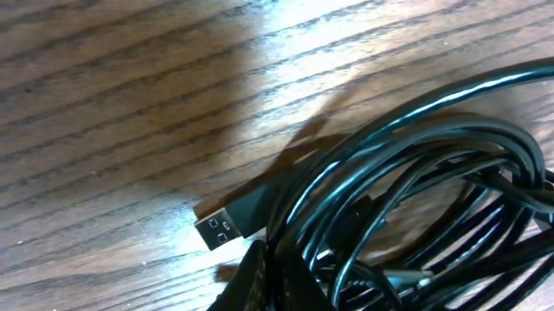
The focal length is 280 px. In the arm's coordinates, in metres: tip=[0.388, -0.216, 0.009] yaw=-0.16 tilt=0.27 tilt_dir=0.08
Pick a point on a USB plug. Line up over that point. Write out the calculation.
USB plug: at (224, 228)
Where the gripper would land: (265, 230)
Error right in the picture ≈ -0.016 m
Error up in the picture ≈ 0.004 m
Picture right, in the arm's axes = (cos(yaw), sin(yaw)) = (cos(-0.16), sin(-0.16)) = (0.987, -0.159)
Picture up, in the arm's axes = (-sin(yaw), cos(yaw)) = (0.159, 0.987)
Move = error right × picture right + error up × picture up = -0.016 × (0.987, -0.159) + 0.004 × (0.159, 0.987) = (-0.015, 0.006) m
Goal = tip + move = (0.388, -0.216) + (-0.015, 0.006) = (0.373, -0.210) m
Length of the move = √((-0.015)² + 0.006²) = 0.016 m
Lined up before the move (within 0.02 m)? 0.016 < 0.02, so yes
